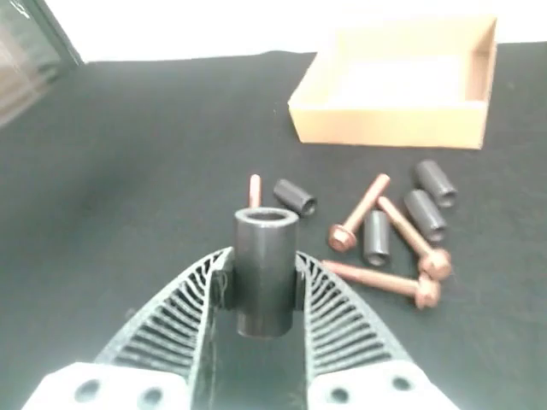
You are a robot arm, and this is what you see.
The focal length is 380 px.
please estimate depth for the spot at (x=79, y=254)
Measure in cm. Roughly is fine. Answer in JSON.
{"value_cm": 36}
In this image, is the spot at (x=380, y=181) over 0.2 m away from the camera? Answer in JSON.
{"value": true}
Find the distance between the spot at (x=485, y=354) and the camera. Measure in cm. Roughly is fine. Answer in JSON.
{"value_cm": 21}
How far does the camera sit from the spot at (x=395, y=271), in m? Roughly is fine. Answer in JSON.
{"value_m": 0.26}
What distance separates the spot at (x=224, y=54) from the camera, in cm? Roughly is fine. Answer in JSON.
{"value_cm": 54}
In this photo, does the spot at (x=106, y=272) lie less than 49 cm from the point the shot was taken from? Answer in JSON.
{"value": true}
